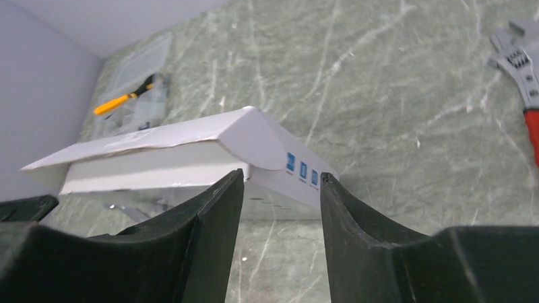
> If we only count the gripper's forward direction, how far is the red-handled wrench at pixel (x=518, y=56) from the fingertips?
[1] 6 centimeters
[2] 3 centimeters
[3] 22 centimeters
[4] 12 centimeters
3
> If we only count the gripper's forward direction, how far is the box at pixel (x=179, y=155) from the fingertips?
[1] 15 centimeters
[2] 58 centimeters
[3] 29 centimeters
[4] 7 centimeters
4
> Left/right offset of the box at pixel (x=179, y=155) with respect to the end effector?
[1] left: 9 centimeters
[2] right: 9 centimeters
1
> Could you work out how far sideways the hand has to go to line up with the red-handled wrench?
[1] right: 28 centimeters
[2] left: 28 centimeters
1
